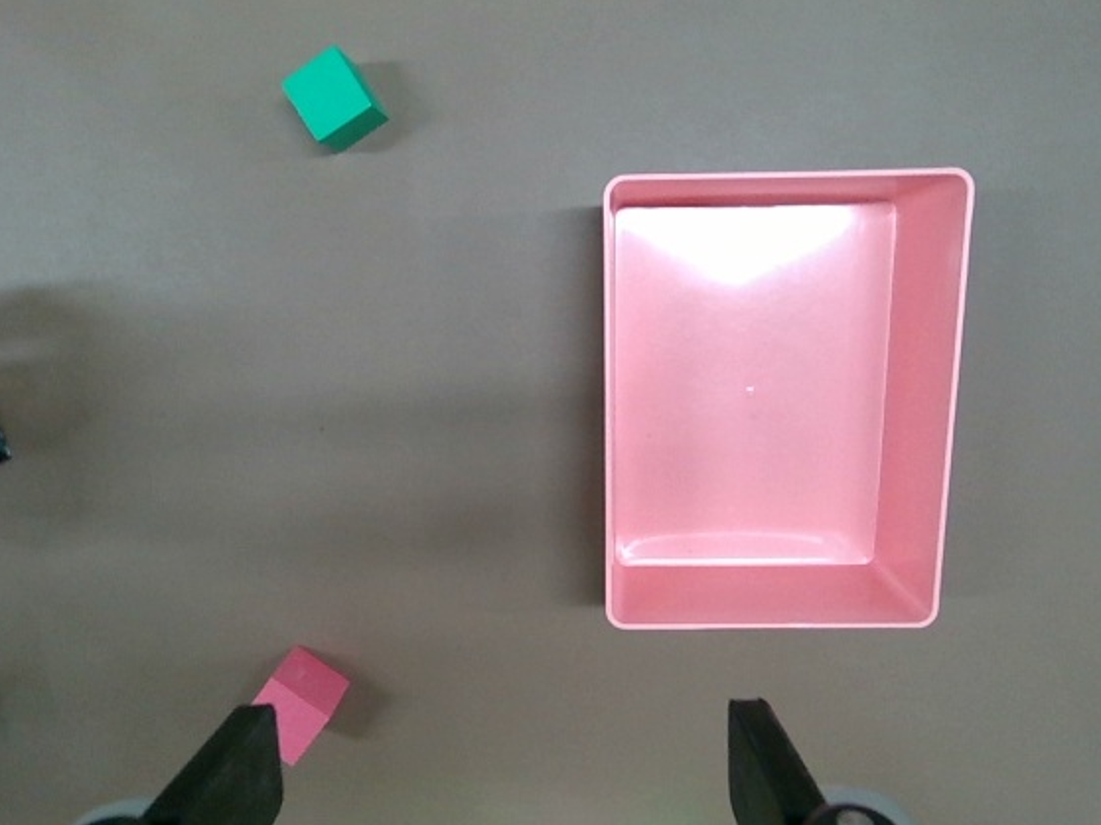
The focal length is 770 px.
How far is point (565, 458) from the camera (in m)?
0.642
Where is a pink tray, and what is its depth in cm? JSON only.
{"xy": [920, 393], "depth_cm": 56.4}
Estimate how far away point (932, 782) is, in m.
0.689
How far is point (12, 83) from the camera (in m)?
0.600
